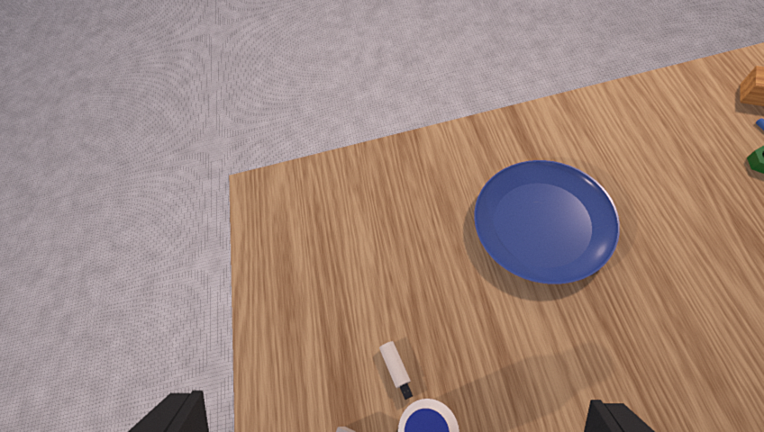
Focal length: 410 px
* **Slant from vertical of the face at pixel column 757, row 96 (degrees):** 0 deg
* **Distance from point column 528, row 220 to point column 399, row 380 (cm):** 21 cm
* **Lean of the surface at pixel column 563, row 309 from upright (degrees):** 90 deg
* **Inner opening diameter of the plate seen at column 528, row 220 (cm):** 14 cm
